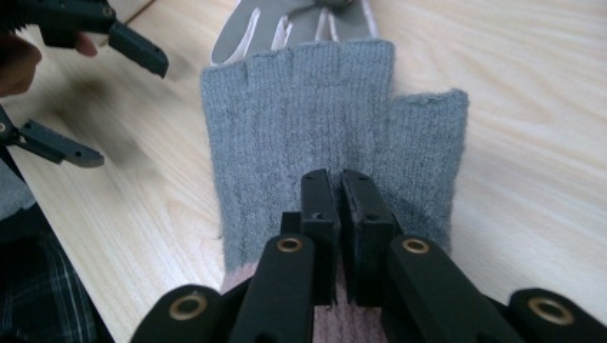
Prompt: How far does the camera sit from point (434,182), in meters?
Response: roughly 0.115 meters

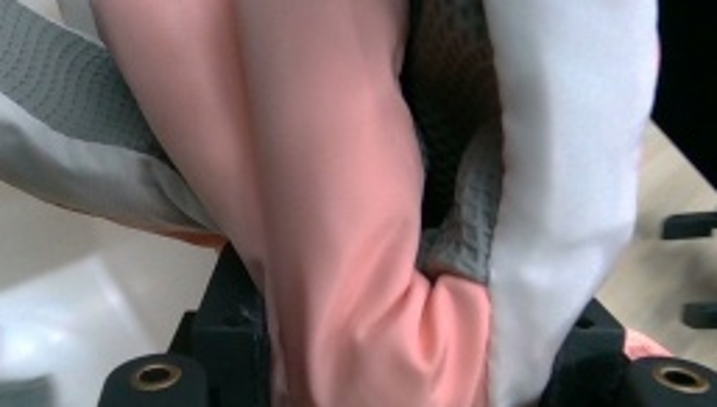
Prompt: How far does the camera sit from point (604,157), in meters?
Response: roughly 0.068 meters

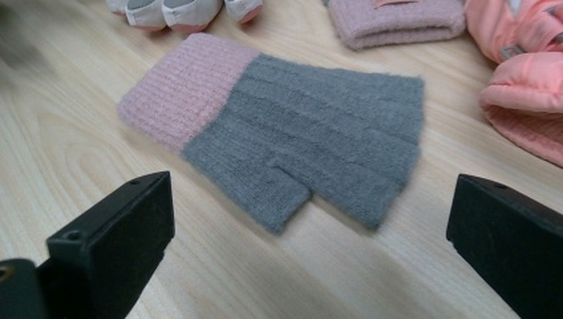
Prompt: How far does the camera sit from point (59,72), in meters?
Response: roughly 0.204 meters

